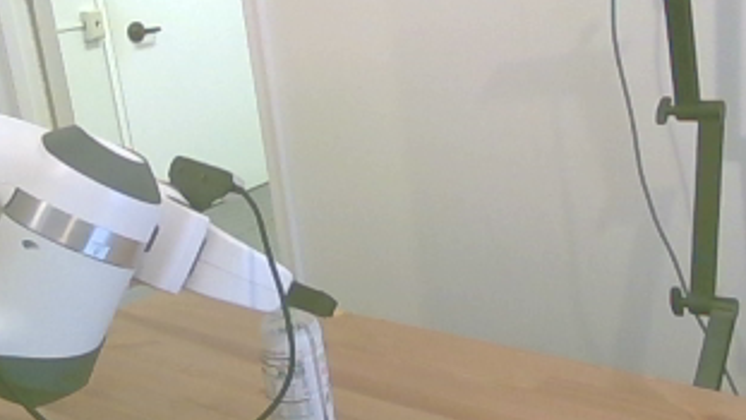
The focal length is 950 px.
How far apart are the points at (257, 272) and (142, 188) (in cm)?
13.2
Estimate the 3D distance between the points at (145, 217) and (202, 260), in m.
0.092
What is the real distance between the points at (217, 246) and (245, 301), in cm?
4.7
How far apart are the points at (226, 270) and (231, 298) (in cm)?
2.2
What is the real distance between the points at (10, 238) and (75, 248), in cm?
4.4
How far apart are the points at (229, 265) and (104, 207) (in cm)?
13.1
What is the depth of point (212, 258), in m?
0.698
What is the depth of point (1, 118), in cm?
67.2
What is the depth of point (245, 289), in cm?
70.6
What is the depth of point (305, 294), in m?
0.817
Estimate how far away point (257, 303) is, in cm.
71.2
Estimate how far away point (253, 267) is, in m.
0.707
